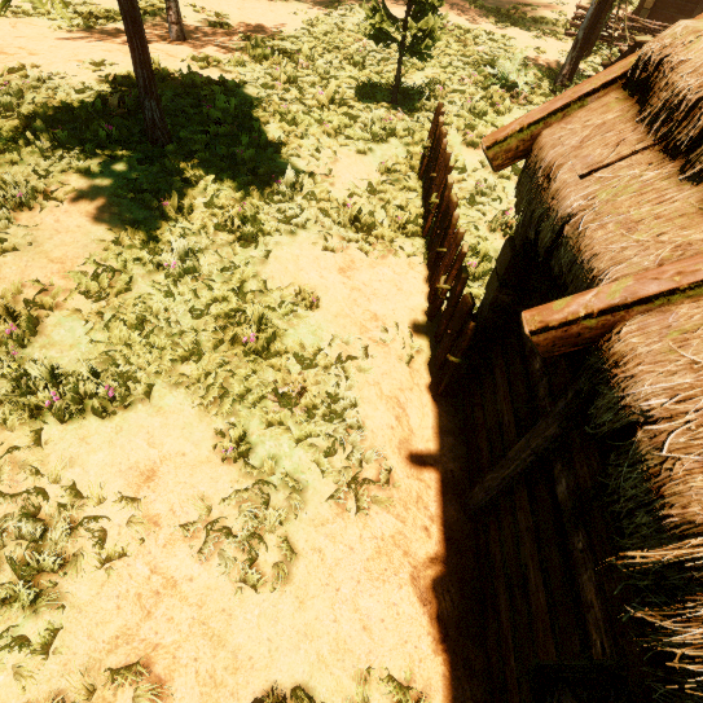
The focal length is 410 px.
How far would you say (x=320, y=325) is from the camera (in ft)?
19.7

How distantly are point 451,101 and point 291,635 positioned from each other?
453 inches

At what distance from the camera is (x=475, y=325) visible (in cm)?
460

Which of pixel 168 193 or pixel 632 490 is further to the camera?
pixel 168 193

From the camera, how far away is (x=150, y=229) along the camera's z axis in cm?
613

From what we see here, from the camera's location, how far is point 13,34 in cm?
1020

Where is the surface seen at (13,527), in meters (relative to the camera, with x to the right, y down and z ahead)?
(-3.09, 1.61, 3.58)

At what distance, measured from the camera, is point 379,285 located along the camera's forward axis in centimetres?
674

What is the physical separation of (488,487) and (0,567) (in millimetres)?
4666

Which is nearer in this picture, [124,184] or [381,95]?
[124,184]

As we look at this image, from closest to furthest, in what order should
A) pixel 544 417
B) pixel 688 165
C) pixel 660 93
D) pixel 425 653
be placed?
pixel 688 165
pixel 660 93
pixel 544 417
pixel 425 653

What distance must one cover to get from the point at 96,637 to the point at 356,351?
4.14m

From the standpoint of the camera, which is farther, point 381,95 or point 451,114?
point 381,95

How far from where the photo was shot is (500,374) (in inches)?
185

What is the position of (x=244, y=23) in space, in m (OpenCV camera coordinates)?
(-3.82, -11.50, 14.61)

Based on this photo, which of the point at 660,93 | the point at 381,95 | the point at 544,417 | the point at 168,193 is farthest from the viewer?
the point at 381,95

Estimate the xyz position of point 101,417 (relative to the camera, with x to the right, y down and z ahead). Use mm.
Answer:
(-2755, 728, 4398)

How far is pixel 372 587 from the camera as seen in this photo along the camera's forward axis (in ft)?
13.5

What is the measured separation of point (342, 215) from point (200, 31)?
1085 cm

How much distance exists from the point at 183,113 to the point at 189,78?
4.53 feet

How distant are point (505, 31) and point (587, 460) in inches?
738

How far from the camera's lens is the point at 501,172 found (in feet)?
29.3

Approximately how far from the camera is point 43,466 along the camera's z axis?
158 inches
